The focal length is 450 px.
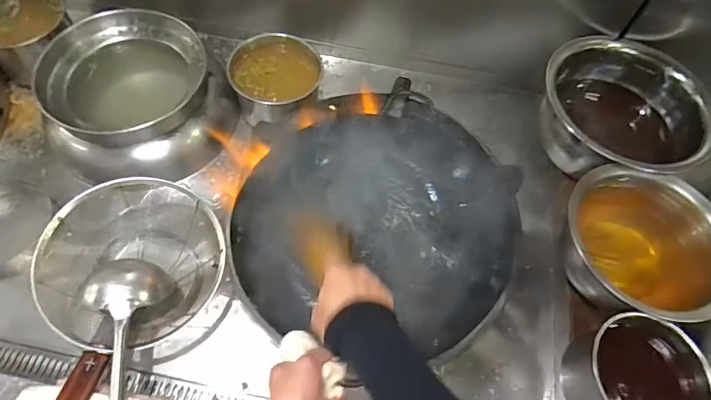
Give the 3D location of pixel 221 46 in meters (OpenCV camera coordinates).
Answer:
(-0.324, -0.370, 1.093)

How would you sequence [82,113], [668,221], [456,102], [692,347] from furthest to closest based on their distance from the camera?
[456,102] > [82,113] > [668,221] > [692,347]

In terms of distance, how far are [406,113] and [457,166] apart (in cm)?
13.8

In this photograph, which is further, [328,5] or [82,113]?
[328,5]

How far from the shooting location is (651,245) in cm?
76.7

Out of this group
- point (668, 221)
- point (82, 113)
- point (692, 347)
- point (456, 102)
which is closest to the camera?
point (692, 347)

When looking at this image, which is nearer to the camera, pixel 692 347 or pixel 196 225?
pixel 692 347

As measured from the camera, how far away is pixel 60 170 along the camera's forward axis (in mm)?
903

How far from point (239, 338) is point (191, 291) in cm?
11.9

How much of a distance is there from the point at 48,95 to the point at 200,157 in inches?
11.64

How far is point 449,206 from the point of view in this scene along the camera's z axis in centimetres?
78.1

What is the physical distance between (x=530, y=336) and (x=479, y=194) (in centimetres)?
27.5

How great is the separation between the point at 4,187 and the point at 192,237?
14.66 inches

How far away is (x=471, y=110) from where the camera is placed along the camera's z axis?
1.054m

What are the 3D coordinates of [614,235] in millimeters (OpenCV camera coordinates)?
(455, 63, 797)

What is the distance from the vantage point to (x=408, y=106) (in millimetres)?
825

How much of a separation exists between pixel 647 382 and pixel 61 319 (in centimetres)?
94.7

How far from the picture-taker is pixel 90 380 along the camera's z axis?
2.146 feet

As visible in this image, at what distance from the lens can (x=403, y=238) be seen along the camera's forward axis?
0.799 metres

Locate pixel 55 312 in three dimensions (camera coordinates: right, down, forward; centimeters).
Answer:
(-50.4, 18.9, 76.3)

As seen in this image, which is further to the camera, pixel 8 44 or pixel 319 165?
pixel 8 44

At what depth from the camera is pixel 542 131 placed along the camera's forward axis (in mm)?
926

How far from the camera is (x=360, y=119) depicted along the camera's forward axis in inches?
31.80
